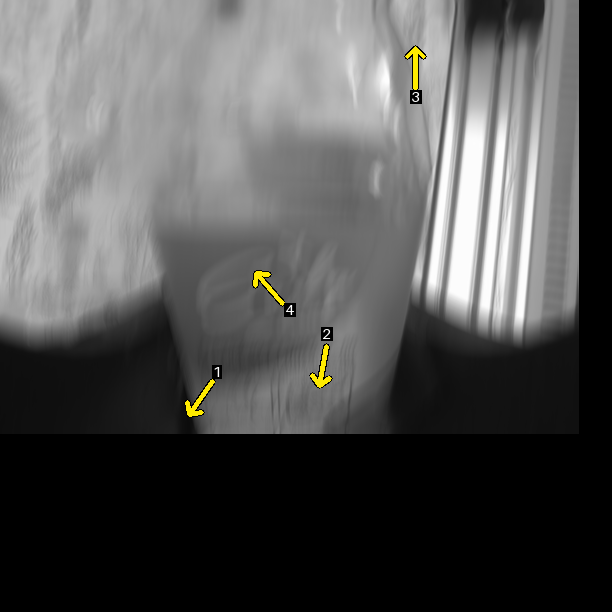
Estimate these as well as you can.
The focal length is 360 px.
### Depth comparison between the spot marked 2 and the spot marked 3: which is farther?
The spot marked 3.

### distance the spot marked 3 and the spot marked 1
398 millimetres.

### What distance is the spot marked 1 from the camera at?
95 millimetres.

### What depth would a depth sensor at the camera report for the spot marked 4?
61 millimetres.

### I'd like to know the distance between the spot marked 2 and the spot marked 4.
29 millimetres.

